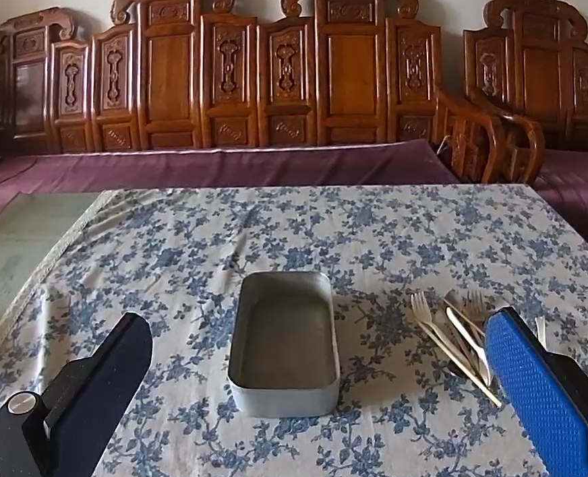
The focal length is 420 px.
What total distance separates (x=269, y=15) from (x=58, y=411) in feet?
5.311

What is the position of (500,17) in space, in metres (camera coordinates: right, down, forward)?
(0.821, -0.867, 1.331)

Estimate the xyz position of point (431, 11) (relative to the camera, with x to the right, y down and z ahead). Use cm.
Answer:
(53.2, -88.3, 138.1)

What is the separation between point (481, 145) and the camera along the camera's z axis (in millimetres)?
1100

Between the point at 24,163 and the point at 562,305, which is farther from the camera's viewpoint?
the point at 24,163

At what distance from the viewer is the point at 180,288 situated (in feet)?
2.101

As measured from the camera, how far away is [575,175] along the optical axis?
1.177 metres

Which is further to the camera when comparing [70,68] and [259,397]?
[70,68]

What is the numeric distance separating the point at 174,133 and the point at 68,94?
538 mm

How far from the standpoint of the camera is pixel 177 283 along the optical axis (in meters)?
0.651

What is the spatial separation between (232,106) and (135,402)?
125.9 centimetres

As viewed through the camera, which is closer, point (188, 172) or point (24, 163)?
point (188, 172)

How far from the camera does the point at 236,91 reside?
4.866ft

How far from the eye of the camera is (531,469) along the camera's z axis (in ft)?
1.116

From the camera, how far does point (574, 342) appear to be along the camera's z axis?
48.3 centimetres

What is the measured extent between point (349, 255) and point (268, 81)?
993 millimetres

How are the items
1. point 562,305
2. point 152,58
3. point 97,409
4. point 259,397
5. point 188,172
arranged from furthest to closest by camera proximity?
point 152,58 > point 188,172 > point 562,305 > point 259,397 > point 97,409

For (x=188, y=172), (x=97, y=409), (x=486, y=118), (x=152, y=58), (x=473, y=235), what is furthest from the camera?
(x=152, y=58)

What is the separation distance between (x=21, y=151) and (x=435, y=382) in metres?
1.888

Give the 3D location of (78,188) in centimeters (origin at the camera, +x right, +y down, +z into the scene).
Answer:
(-72.6, -15.3, 125.4)

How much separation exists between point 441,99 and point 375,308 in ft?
3.540

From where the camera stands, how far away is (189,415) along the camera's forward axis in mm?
440

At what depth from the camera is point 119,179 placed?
130.2 centimetres
